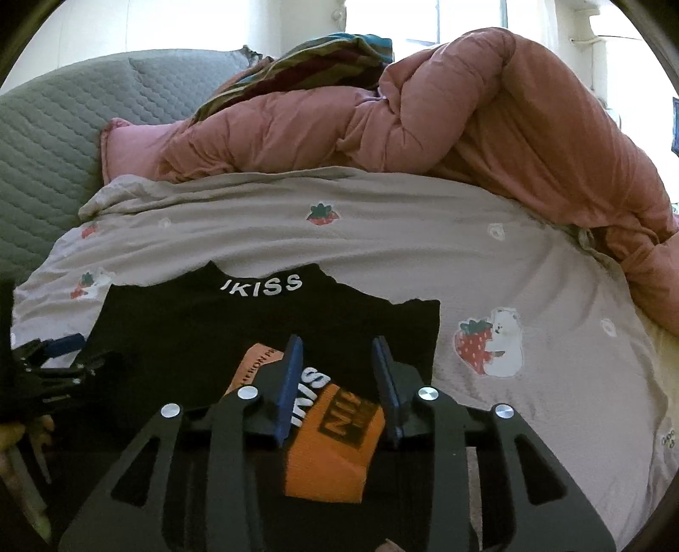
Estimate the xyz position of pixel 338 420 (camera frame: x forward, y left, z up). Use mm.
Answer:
(156, 0, -94)

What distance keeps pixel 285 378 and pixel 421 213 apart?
0.375 metres

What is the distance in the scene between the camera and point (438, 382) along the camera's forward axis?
0.201m

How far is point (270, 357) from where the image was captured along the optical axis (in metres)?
0.197

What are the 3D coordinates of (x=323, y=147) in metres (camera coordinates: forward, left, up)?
(0.453, 0.028, 0.252)

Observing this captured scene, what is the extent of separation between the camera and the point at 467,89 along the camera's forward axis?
30.7 centimetres

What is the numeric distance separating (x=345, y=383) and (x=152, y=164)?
714 millimetres

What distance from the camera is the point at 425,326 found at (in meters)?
0.213

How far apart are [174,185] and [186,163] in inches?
2.51

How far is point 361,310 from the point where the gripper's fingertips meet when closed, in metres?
0.125

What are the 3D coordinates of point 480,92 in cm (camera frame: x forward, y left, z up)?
(30.7, -24.2, 31.6)

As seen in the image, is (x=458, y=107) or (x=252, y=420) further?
(x=458, y=107)

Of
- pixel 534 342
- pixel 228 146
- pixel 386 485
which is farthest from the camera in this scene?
pixel 228 146

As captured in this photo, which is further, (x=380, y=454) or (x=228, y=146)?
(x=228, y=146)

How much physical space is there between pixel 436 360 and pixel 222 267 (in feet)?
0.875

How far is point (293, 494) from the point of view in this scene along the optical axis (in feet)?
0.375

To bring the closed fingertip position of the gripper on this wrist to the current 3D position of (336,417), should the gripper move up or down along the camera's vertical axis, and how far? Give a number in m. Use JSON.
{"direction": "down", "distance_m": 0.056}

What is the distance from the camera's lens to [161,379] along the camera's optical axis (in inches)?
6.91

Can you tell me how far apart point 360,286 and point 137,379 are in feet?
0.817

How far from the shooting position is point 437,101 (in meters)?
0.346

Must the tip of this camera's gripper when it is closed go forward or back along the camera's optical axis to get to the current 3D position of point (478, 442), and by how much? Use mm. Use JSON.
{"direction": "back", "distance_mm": 67}

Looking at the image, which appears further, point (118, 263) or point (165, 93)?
point (165, 93)

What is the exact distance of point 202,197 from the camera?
0.462 m

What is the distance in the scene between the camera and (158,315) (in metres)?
0.241

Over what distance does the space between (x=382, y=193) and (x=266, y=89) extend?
37.1 centimetres

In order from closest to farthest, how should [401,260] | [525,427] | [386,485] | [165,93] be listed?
[525,427], [386,485], [401,260], [165,93]

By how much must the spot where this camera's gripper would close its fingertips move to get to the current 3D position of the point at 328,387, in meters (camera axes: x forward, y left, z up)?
(0.046, 0.008, -0.041)
